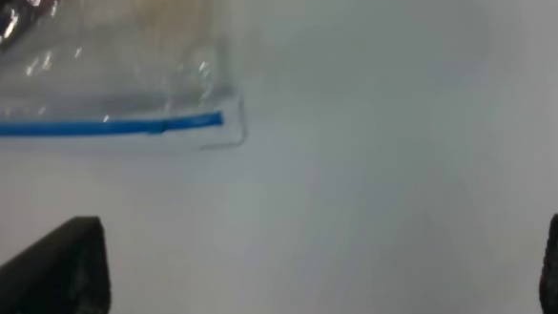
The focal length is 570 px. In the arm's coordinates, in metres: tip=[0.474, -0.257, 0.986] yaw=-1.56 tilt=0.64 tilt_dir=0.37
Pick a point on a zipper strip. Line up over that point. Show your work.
Zipper strip: at (115, 126)
Going straight down, the gripper lands at: (413, 235)
Error right in the picture ~ -0.208 m
Error up in the picture ~ 0.078 m
Picture right, in the arm's axes = (cos(yaw), sin(yaw)) = (cos(-1.56), sin(-1.56)) = (0.011, -1.000)
Picture up, in the arm's axes = (-sin(yaw), cos(yaw)) = (1.000, 0.011)
Move = error right * picture right + error up * picture up = -0.208 * (0.011, -1.000) + 0.078 * (1.000, 0.011) = (0.076, 0.209) m
Goal = tip + move = (0.474, -0.257) + (0.076, 0.209) = (0.550, -0.048) m
Distance to move = sqrt(0.076**2 + 0.209**2) = 0.222 m
Lined up to begin with (within 0.02 m)? 0.222 >= 0.02, so no
